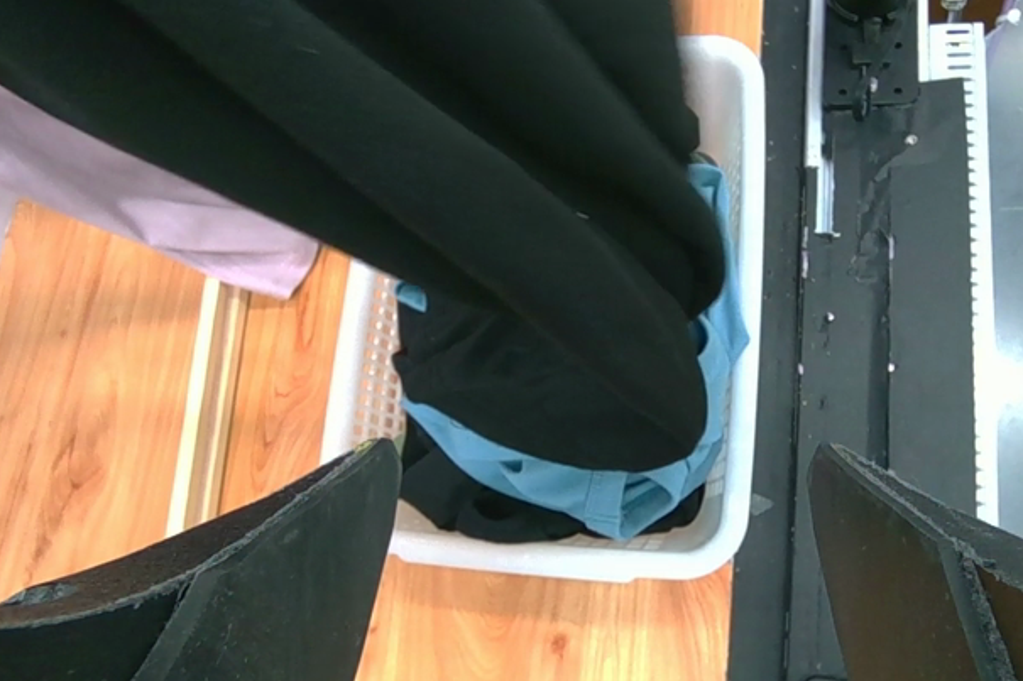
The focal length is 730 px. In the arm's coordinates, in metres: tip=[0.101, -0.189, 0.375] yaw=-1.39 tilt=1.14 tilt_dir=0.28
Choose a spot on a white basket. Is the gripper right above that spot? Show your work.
White basket: at (678, 553)
Going straight down, the gripper lands at: (708, 529)
Gap right in the image ≈ -0.016 m
Gap up in the image ≈ -0.014 m
Image right, in the arm's axes = (cos(yaw), sin(yaw)) = (cos(-1.39), sin(-1.39)) = (0.180, -0.984)
Image up, in the arm's axes = (-sin(yaw), cos(yaw)) = (0.984, 0.180)
Move = gap right × image right + gap up × image up = -0.016 × (0.180, -0.984) + (-0.014) × (0.984, 0.180) = (-0.017, 0.013) m
Goal = tip + move = (0.101, -0.189) + (-0.017, 0.013) = (0.084, -0.176) m
Length of the move = √((-0.017)² + 0.013²) = 0.021 m
Lined up (within 0.02 m)? 0.021 ≥ 0.02, so no
